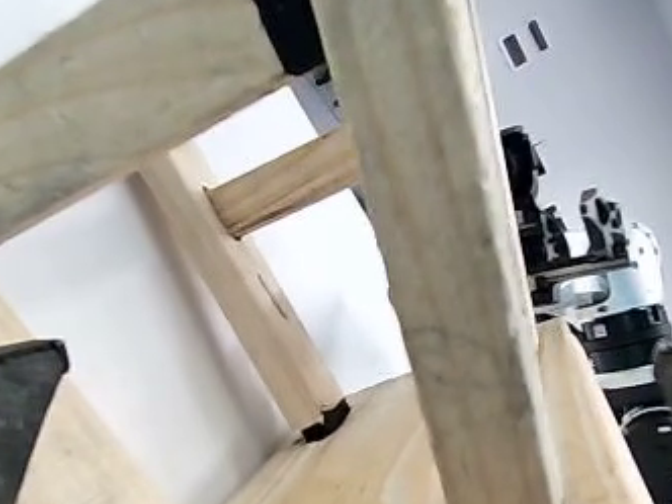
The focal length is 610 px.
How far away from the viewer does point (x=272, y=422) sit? Approximately 31.0 centimetres.
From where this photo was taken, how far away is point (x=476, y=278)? Approximately 9.2 centimetres.
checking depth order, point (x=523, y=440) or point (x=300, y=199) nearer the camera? Point (x=523, y=440).
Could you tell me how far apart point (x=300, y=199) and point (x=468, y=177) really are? Approximately 20.3 centimetres.
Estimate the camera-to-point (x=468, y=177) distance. Approximately 9.0 centimetres.
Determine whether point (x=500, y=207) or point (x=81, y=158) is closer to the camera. Point (x=500, y=207).
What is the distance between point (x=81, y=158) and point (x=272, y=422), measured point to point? Approximately 22.0 centimetres.
